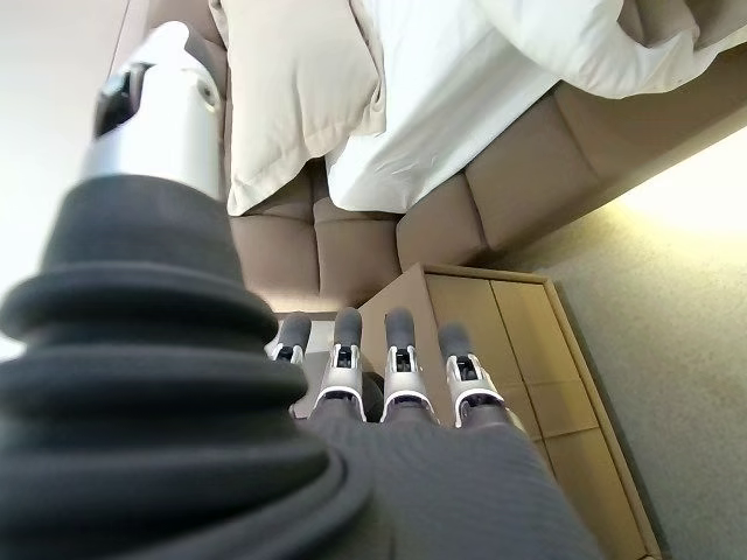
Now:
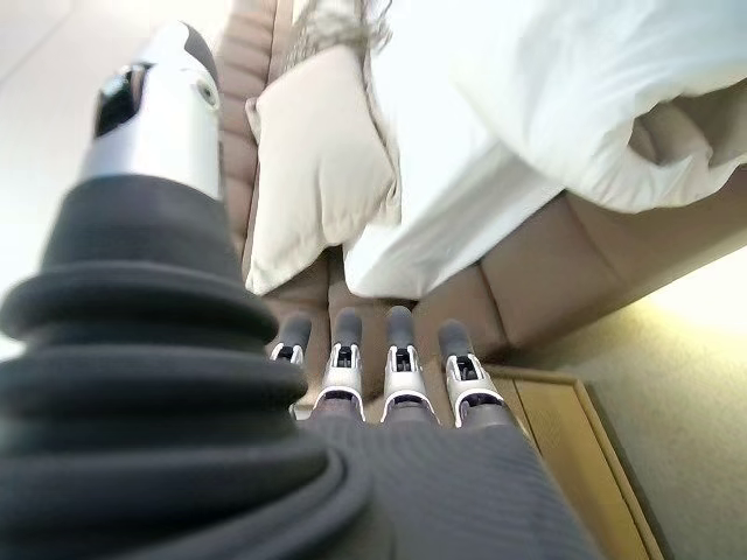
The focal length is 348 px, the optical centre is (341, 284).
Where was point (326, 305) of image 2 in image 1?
[311, 222]
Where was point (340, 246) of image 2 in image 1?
[322, 158]
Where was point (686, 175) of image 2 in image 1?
[672, 57]
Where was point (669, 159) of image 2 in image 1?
[656, 38]
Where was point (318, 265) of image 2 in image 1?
[300, 178]
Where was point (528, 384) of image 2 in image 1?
[502, 284]
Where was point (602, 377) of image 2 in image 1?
[570, 274]
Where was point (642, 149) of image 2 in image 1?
[631, 27]
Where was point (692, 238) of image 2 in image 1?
[669, 131]
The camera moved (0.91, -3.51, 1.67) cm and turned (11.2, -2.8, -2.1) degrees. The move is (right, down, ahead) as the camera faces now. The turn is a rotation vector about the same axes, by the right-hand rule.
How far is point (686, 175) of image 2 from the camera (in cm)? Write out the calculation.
Match in image 1: (672, 57)
Lens distortion: too large to triangulate
Depth by eye ≈ 31.0 cm
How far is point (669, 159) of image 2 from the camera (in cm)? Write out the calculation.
Match in image 1: (656, 38)
Lens distortion: too large to triangulate
Depth by eye ≈ 31.0 cm
